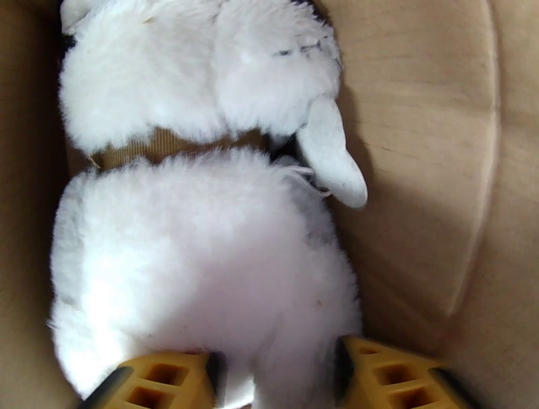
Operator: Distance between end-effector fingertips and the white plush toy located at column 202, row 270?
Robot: 1.6 inches
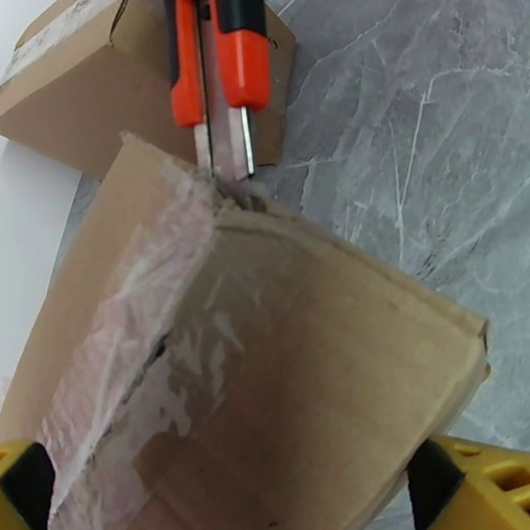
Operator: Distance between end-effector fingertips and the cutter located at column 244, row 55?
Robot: 3.9 inches
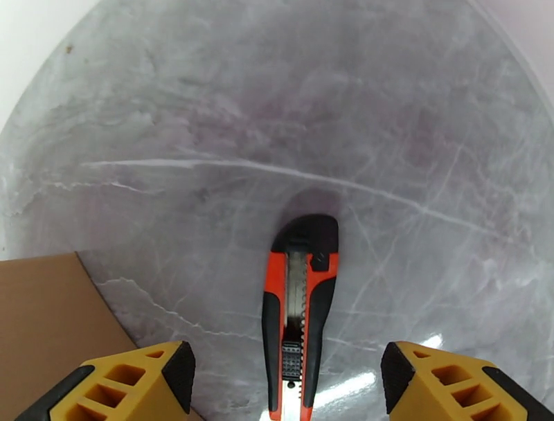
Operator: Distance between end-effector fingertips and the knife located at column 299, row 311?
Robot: 3.0 inches
